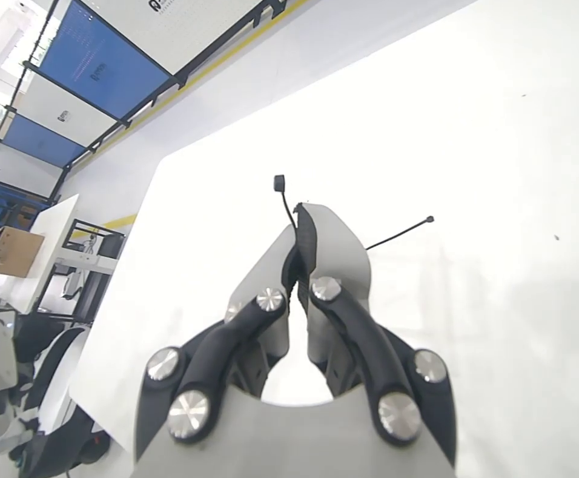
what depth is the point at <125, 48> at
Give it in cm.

~238.4 centimetres

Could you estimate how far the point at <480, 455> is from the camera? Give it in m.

~0.180 metres

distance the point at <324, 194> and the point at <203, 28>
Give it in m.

~2.509 metres

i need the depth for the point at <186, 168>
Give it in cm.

~61.9 centimetres

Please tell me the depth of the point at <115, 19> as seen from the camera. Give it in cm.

~216.5 centimetres

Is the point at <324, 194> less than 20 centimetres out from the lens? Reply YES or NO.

NO

